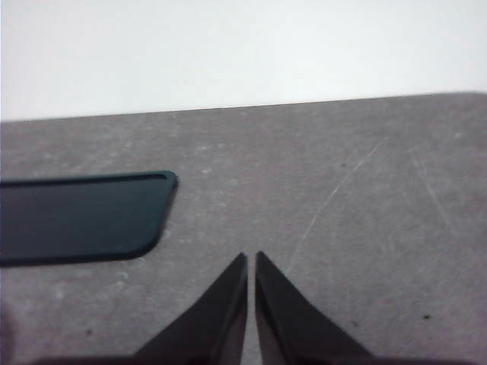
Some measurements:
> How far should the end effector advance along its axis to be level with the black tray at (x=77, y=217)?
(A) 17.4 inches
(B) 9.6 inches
B
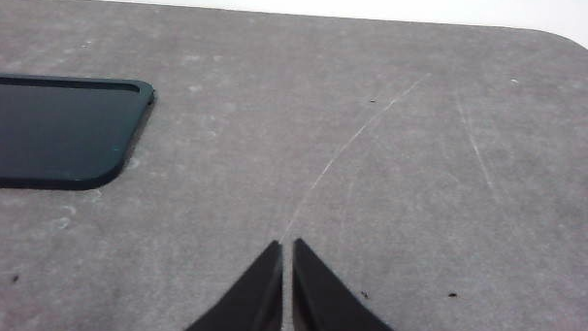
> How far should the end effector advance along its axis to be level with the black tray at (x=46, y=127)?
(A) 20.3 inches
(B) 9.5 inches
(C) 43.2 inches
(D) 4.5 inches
B
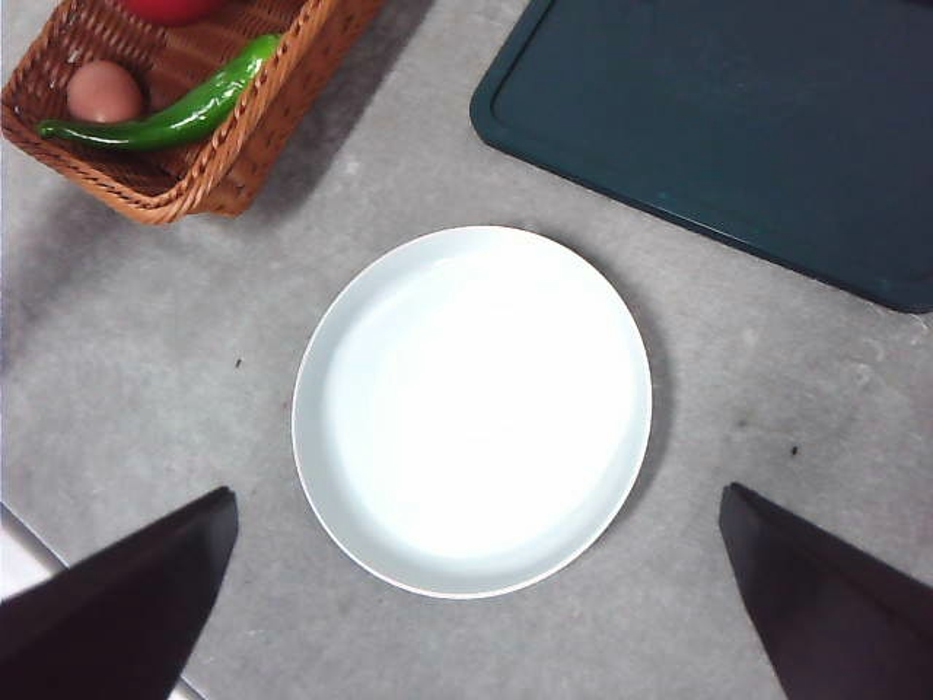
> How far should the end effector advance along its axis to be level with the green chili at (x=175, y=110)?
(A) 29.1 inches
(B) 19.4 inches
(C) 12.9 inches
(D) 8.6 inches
C
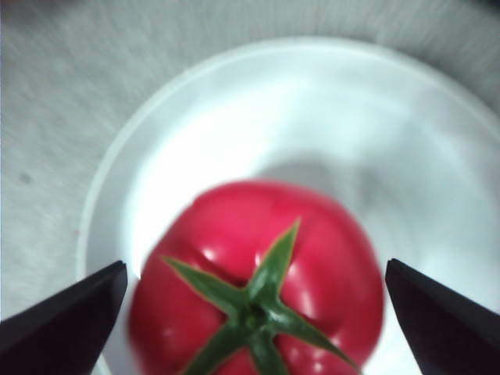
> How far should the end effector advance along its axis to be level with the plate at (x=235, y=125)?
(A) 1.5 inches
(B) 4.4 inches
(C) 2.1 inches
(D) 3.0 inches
C
